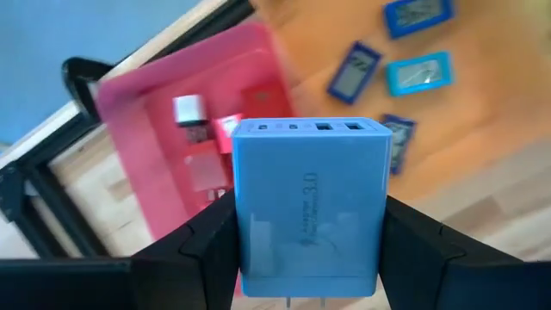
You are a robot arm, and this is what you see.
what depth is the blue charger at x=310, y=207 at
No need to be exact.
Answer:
The depth is 0.08 m.
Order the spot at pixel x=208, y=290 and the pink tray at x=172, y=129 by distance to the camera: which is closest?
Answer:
The spot at pixel x=208, y=290, I think.
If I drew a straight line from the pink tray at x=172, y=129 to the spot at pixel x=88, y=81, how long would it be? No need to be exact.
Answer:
Best guess: 0.10 m.
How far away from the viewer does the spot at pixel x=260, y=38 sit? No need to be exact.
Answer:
The spot at pixel x=260, y=38 sits about 0.28 m away.
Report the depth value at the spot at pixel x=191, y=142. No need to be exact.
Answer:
0.32 m or so.
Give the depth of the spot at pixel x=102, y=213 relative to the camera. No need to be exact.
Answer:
That's 0.37 m.
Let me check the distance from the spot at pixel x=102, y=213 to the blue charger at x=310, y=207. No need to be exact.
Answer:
About 0.38 m apart.
